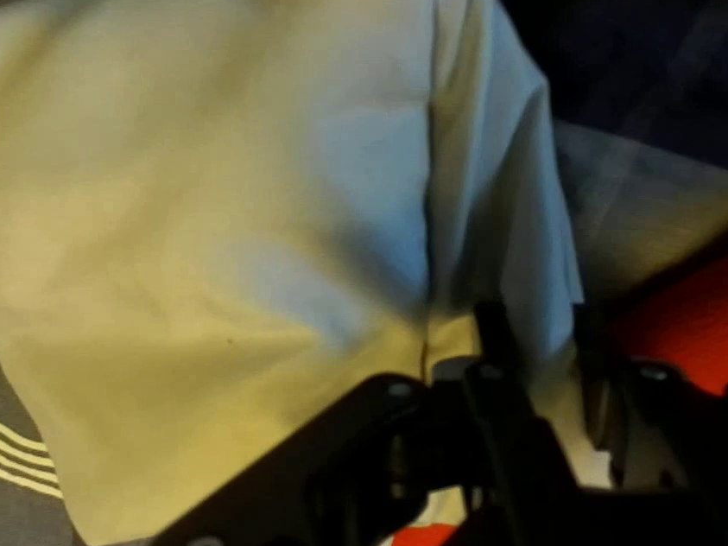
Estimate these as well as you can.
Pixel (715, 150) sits 18 centimeters from the camera.
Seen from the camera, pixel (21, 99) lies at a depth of 17 centimeters.
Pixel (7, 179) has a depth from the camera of 18 centimeters.
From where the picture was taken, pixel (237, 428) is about 20 centimeters away.
